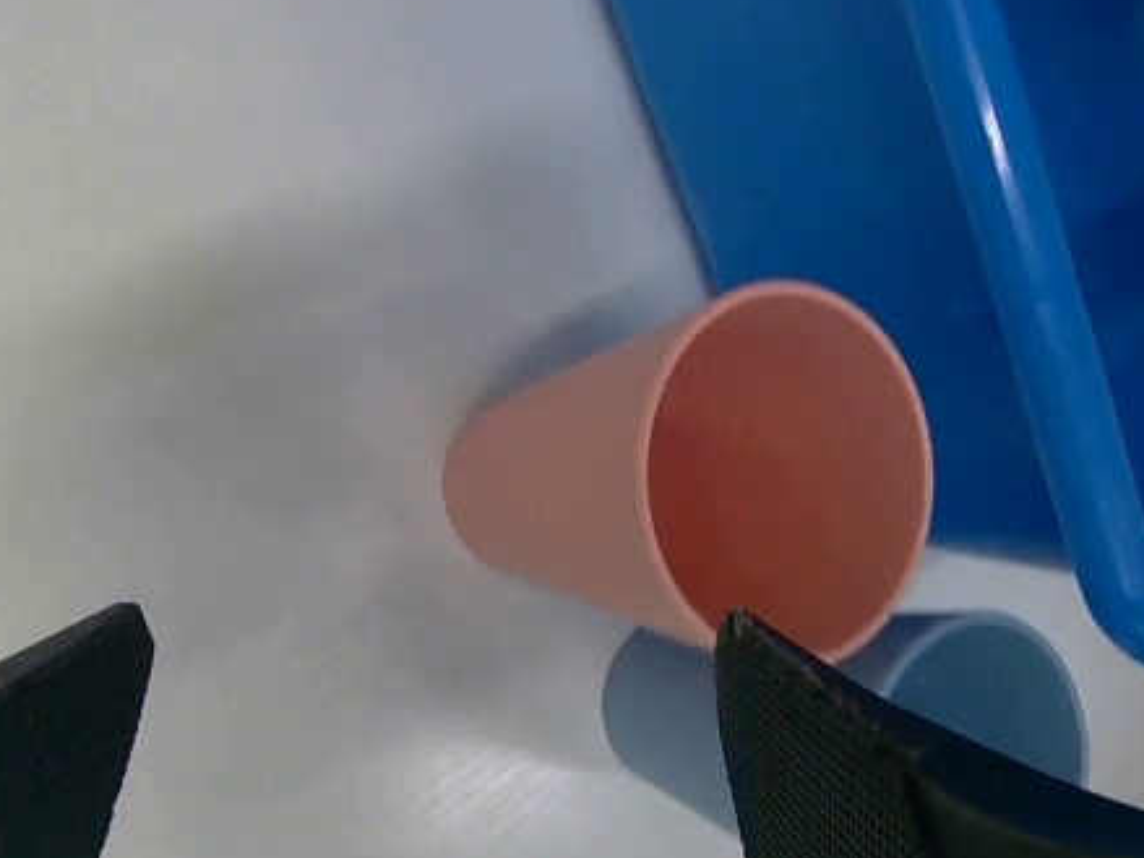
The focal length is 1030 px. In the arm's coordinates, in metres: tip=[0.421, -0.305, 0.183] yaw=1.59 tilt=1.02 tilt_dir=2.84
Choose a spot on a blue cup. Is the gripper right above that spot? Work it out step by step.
Blue cup: at (975, 684)
Spot straight below the gripper: (195, 596)
Offset right in the image ~ 0.191 m
Offset up in the image ~ -0.023 m
Image right, in the arm's axes = (cos(yaw), sin(yaw)) = (cos(1.59), sin(1.59)) = (-0.019, 1.000)
Image up, in the arm's axes = (-sin(yaw), cos(yaw)) = (-1.000, -0.019)
Move = offset right * image right + offset up * image up = 0.191 * (-0.019, 1.000) + (-0.023) * (-1.000, -0.019) = (0.019, 0.191) m
New position = tip + move = (0.421, -0.305) + (0.019, 0.191) = (0.440, -0.114) m
Length of the move = sqrt(0.019**2 + 0.191**2) = 0.192 m
Lined up (within 0.02 m)? 0.192 >= 0.02, so no
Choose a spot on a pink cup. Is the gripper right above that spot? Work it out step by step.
Pink cup: at (702, 468)
Spot straight below the gripper: (195, 596)
Offset right in the image ~ 0.125 m
Offset up in the image ~ 0.038 m
Image right, in the arm's axes = (cos(yaw), sin(yaw)) = (cos(1.59), sin(1.59)) = (-0.019, 1.000)
Image up, in the arm's axes = (-sin(yaw), cos(yaw)) = (-1.000, -0.019)
Move = offset right * image right + offset up * image up = 0.125 * (-0.019, 1.000) + 0.038 * (-1.000, -0.019) = (-0.040, 0.124) m
New position = tip + move = (0.421, -0.305) + (-0.040, 0.124) = (0.381, -0.181) m
Length of the move = sqrt((-0.040)**2 + 0.124**2) = 0.130 m
Lined up (within 0.02 m)? 0.130 >= 0.02, so no
